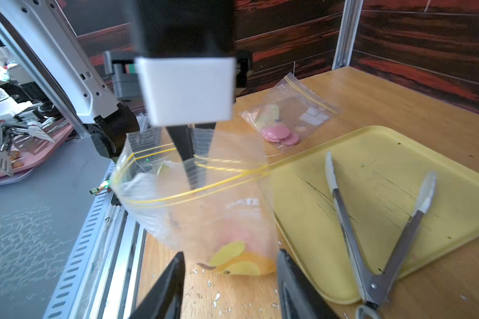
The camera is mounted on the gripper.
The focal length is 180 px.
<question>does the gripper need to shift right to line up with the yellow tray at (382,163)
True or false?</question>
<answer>true</answer>
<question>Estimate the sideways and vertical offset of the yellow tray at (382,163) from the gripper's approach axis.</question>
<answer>right by 280 mm, down by 66 mm</answer>
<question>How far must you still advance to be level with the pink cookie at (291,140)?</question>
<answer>327 mm</answer>
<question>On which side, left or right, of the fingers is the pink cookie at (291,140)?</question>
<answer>right</answer>
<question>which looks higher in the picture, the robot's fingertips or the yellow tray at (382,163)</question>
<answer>the yellow tray at (382,163)</answer>
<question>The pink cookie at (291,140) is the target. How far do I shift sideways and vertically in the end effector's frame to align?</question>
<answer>right by 148 mm, down by 63 mm</answer>
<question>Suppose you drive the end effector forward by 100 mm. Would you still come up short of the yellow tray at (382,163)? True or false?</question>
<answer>true</answer>
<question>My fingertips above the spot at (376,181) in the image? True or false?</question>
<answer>false</answer>
